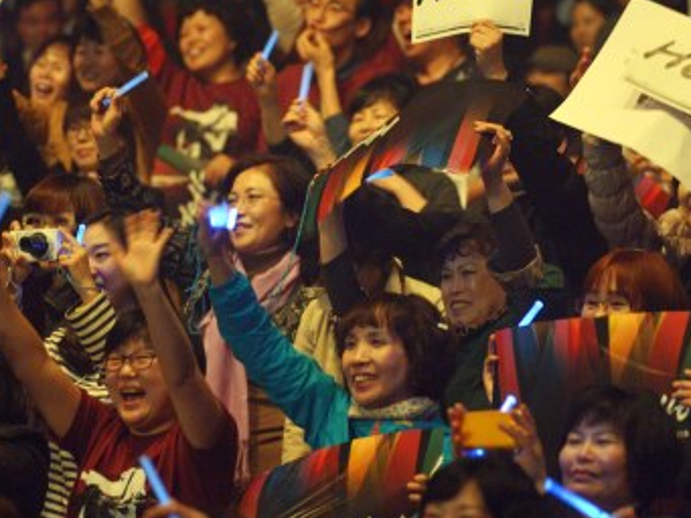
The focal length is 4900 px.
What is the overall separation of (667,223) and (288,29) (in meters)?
4.22

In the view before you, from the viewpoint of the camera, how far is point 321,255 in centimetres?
1191

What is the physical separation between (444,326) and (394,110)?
2370 millimetres

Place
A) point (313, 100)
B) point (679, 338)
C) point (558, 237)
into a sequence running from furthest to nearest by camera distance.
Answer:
point (313, 100) > point (558, 237) > point (679, 338)

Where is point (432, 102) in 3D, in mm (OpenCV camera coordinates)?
(210, -379, 11837)

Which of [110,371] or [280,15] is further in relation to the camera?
[280,15]

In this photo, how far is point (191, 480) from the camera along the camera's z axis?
411 inches

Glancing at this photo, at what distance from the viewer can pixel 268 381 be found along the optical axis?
36.3ft

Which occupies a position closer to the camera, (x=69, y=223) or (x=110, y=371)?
(x=110, y=371)

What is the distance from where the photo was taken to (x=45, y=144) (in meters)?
16.0

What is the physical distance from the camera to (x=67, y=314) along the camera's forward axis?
39.1ft

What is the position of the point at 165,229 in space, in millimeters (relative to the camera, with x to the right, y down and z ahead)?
(-385, -63, 10469)

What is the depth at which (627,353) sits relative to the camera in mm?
10264

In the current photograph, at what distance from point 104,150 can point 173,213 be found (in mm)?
1737

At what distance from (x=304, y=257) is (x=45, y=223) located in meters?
1.08

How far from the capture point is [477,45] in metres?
12.3

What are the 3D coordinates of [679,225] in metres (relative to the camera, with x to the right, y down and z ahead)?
(0.84, -0.08, 12.29)

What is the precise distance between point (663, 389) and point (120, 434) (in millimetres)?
1307

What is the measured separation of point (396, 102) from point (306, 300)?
5.51 ft

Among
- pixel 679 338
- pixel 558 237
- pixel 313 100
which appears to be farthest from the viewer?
pixel 313 100

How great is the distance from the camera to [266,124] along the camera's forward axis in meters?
14.5

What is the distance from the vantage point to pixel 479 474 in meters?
9.40

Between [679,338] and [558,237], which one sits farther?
[558,237]
